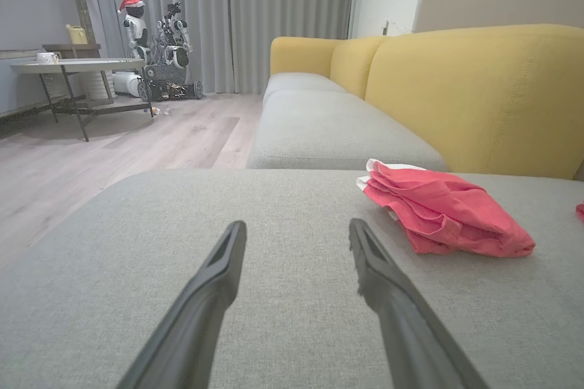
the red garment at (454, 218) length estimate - 16 cm
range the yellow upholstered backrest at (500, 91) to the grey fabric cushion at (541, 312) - 59 cm
